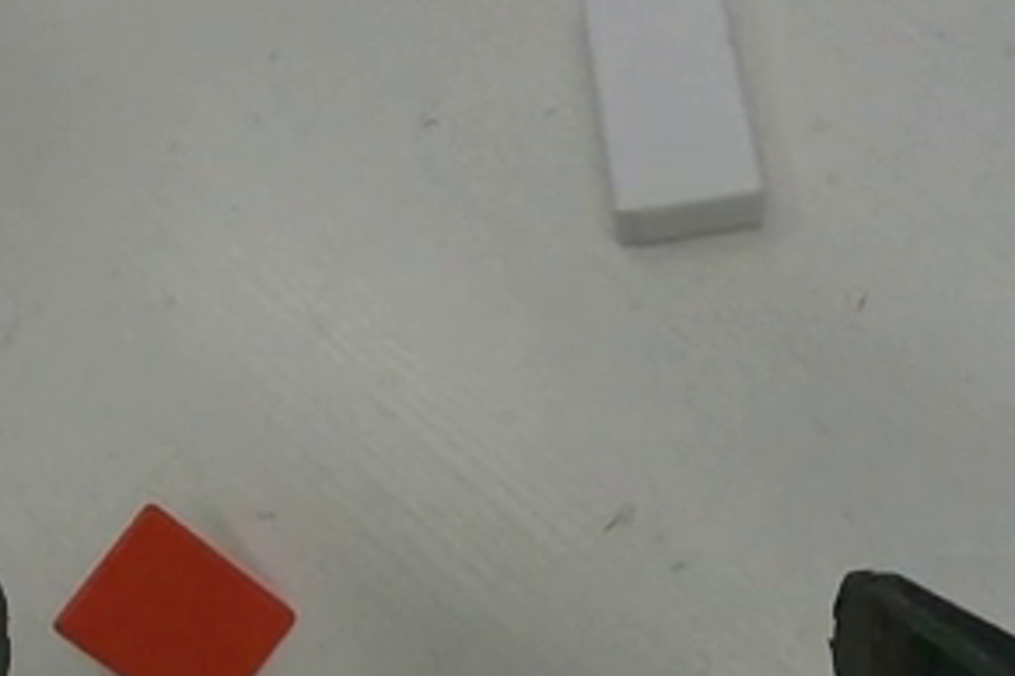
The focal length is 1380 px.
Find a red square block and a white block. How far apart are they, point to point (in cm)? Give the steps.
Red square block: pixel (169, 611), depth: about 26.1 cm
White block: pixel (673, 106), depth: about 28.6 cm
Gap in the image plane: about 14.2 cm
Depth gap = 28.6 - 26.1 = 2.5 cm
Distance = sqrt(gap in the image plane^2 + depth gap^2) = sqrt(14.2^2 + 2.5^2) = 14.4 cm
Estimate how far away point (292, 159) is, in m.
0.31
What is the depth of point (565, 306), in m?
0.29
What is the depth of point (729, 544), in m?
0.26
